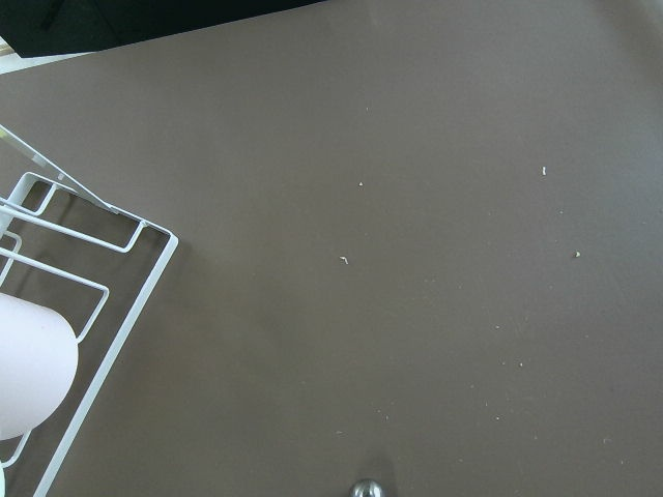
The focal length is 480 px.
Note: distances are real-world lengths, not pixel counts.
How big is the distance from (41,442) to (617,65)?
0.543 m

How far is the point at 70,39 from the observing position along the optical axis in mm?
476

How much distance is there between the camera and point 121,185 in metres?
0.387

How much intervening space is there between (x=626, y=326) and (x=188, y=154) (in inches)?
14.32

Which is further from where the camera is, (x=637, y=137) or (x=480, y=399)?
(x=637, y=137)

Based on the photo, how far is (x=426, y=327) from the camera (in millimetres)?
357

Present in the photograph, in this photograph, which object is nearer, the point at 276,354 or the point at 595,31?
the point at 276,354

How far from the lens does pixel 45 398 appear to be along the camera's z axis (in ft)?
0.825

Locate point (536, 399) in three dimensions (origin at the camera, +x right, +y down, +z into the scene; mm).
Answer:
(145, 105, 343)

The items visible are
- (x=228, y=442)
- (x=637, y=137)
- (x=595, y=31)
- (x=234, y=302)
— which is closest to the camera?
(x=228, y=442)

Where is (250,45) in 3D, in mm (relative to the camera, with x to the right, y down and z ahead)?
(-71, -180, 420)

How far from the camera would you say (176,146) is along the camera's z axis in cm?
39.6

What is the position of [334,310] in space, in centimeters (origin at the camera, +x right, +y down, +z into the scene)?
(0.2, 4.4, 36.0)

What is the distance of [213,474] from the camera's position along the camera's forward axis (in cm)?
33.2

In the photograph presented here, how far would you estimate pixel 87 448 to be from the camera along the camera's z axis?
0.336 m

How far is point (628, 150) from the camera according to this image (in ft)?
1.288

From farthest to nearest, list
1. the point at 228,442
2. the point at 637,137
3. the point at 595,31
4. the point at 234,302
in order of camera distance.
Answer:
the point at 595,31 → the point at 637,137 → the point at 234,302 → the point at 228,442

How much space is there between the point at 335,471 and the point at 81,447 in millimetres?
178

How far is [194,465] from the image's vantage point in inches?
13.13

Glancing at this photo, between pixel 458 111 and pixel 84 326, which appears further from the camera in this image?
pixel 458 111

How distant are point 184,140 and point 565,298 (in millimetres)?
324

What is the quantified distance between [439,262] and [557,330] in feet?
0.324

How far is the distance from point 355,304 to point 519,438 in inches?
5.79
